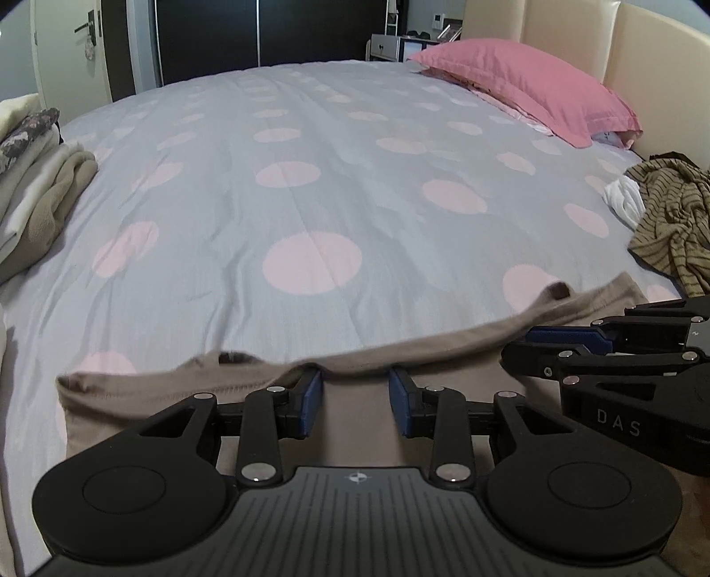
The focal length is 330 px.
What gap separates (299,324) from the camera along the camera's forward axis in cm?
19.7

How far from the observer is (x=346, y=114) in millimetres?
521

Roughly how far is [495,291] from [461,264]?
3.5 centimetres

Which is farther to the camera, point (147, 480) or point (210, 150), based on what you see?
point (210, 150)

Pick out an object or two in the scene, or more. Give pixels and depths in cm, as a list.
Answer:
- room before dark wardrobe doors (266, 31): 158.9 cm
- grey bed (310, 187): 31.8 cm
- taupe garment (355, 399): 15.3 cm

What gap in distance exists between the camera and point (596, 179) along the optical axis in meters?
0.444

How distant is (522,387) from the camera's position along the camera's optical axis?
163mm

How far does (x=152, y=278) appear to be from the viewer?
0.215 m

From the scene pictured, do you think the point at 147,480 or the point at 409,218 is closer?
the point at 147,480

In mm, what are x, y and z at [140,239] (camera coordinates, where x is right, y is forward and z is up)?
(-195, 248, 52)

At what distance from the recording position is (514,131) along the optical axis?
56.5 cm

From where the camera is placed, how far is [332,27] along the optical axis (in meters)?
1.686

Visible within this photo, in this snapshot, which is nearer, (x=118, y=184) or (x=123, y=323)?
(x=123, y=323)

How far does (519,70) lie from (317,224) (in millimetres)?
856

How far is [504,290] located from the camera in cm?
23.1

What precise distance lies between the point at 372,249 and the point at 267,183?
5.93 inches

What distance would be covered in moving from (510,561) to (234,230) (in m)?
0.276

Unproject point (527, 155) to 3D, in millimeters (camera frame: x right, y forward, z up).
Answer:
(281, 462, 236)
